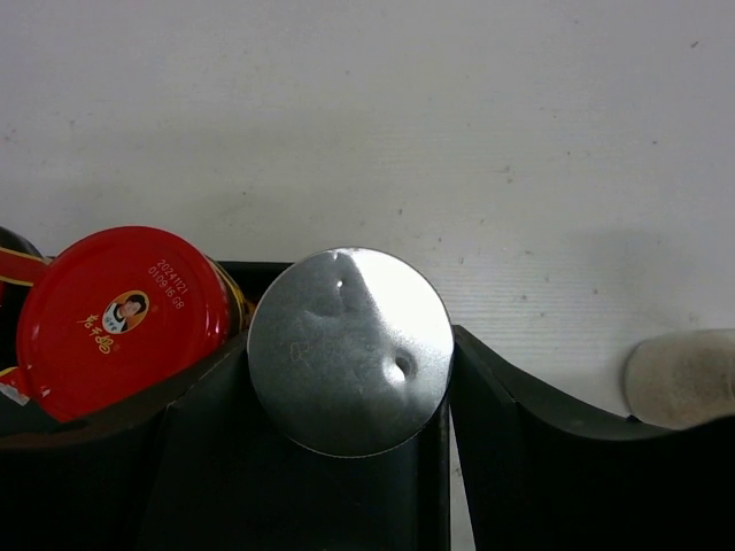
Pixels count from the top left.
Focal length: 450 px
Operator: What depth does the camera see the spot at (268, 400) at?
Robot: ~116 mm
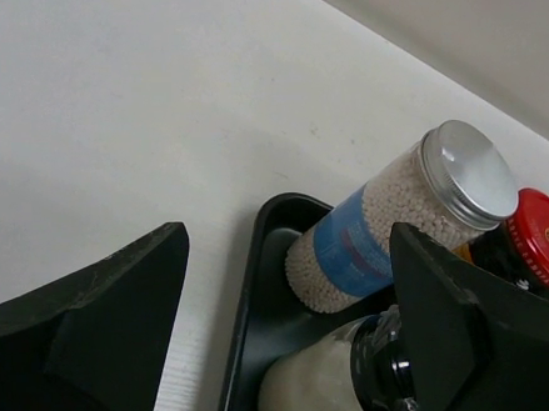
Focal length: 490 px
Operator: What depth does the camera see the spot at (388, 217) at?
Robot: ~255 mm
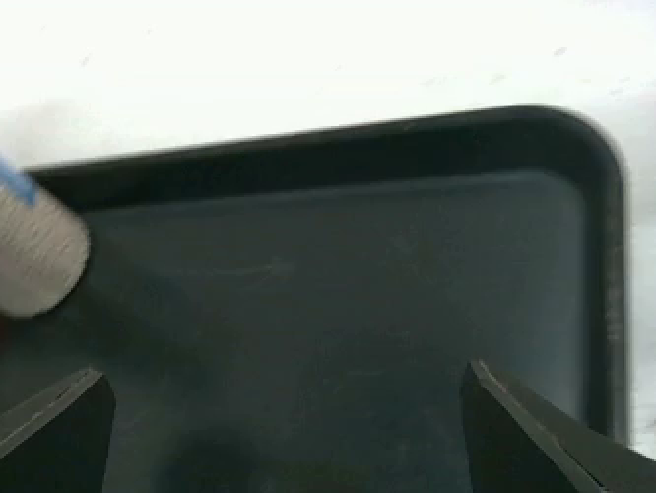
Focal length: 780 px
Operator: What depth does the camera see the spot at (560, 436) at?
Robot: ~103 mm
